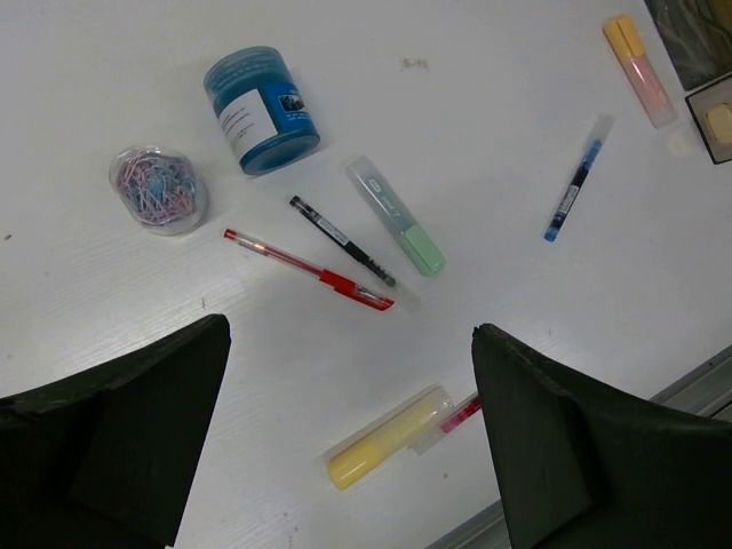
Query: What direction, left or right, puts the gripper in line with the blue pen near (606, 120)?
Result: To center on the blue pen near (606, 120), the arm must translate right.
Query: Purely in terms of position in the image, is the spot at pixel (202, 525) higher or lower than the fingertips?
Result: The spot at pixel (202, 525) is lower in the image.
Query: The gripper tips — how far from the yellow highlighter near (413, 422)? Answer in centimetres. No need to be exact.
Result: The distance from the fingertips to the yellow highlighter near (413, 422) is 26 centimetres.
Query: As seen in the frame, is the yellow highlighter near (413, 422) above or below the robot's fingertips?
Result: In the frame, the yellow highlighter near (413, 422) is below the robot's fingertips.
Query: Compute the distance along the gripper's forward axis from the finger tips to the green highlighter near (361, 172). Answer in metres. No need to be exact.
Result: Projected onto the approach axis, the distance from the fingertips to the green highlighter near (361, 172) comes to 0.23 metres.
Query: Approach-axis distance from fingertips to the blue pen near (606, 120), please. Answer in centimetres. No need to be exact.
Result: The approach-axis offset between the TCP and the blue pen near (606, 120) is 32 centimetres.
